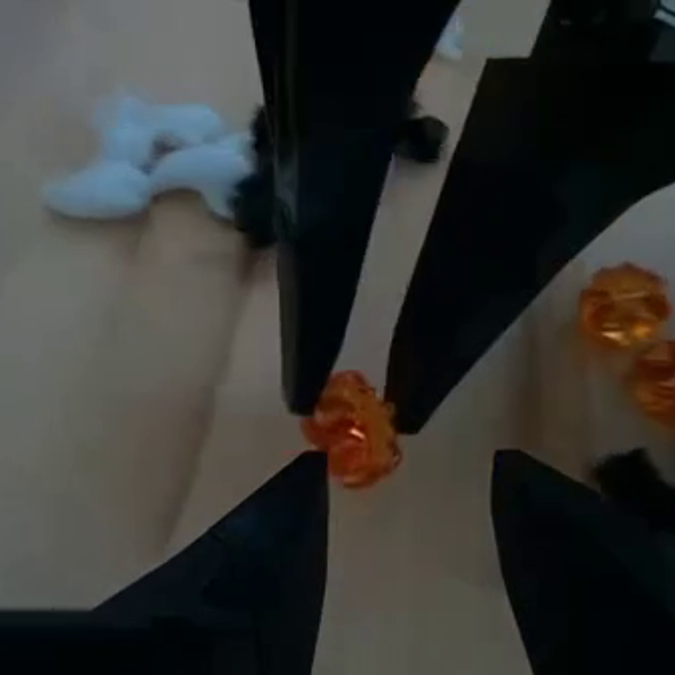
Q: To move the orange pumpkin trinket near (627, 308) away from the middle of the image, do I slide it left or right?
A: Right
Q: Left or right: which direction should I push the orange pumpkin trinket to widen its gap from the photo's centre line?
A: Right
